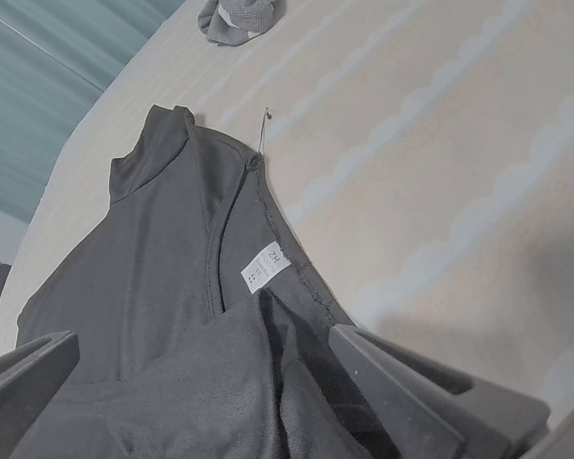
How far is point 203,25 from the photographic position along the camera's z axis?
408 mm

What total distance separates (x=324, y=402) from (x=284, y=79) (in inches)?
10.06

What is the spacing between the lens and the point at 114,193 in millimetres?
339

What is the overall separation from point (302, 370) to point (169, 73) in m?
0.570

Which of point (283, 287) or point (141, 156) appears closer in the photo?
point (283, 287)

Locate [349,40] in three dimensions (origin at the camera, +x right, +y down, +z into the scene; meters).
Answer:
(0.066, -0.163, 0.220)

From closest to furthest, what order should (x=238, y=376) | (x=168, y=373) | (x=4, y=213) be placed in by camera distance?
(x=238, y=376), (x=168, y=373), (x=4, y=213)

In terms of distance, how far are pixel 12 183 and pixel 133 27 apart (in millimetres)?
1677

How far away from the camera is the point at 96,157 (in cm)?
53.4

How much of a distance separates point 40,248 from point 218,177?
64.8cm

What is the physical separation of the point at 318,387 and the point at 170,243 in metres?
0.177

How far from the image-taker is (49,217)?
60.6 cm

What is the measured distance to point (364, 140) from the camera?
17.9 centimetres

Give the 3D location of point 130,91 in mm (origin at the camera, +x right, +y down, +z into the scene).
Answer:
(-430, -398, 641)

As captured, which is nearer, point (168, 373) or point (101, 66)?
point (168, 373)

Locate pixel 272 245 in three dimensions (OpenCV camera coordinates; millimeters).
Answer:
(-9, 10, 182)

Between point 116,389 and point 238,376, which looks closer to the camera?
point 238,376

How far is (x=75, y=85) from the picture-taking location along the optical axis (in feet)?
3.834

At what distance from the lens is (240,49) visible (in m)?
0.327

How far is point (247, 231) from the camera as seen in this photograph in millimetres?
199

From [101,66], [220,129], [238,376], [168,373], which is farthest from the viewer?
[101,66]

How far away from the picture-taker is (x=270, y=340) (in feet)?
0.481

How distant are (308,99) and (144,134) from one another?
26.7cm
